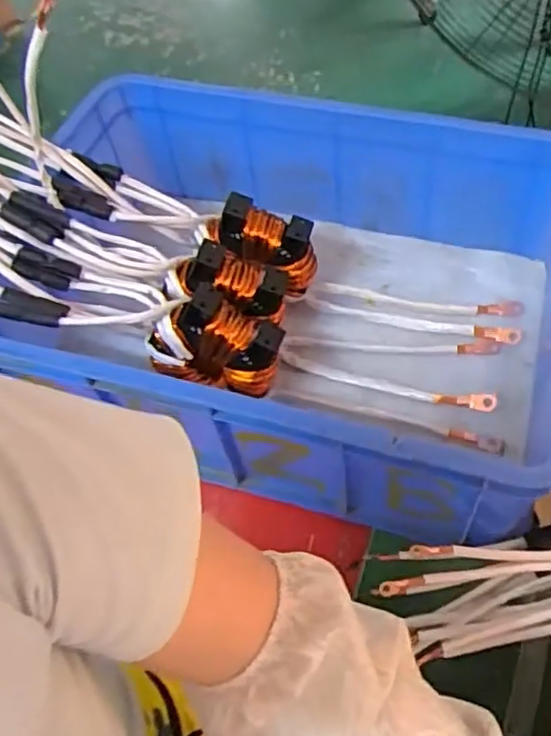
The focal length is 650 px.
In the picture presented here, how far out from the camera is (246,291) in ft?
2.33

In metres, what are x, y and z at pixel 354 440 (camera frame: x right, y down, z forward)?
(0.063, 0.057, 0.518)

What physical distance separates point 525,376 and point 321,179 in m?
0.38

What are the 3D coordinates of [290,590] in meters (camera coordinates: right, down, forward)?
(0.009, 0.116, 0.349)

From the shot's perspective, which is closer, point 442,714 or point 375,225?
point 442,714

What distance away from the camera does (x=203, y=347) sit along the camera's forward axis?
2.232 ft

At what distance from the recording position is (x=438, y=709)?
14.06 inches

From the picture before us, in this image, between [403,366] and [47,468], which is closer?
[47,468]

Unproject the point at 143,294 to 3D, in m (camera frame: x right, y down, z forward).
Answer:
(-0.139, -0.079, 0.704)

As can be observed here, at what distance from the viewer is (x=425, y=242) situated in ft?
2.88

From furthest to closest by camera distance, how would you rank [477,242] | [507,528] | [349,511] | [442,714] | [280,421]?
[477,242] > [349,511] > [507,528] > [280,421] > [442,714]

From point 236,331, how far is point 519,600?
368 mm

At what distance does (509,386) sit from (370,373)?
159mm

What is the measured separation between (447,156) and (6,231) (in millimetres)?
499

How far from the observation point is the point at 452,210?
0.82 metres

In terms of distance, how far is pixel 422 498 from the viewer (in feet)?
1.98

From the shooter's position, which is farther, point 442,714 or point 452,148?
point 452,148

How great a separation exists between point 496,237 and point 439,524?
399 millimetres

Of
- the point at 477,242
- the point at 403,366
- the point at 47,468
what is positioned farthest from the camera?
the point at 477,242

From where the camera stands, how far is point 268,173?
0.90m

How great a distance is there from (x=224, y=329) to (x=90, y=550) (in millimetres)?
436

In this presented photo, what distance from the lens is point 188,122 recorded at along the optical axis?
34.51 inches

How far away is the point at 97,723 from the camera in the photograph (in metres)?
0.28
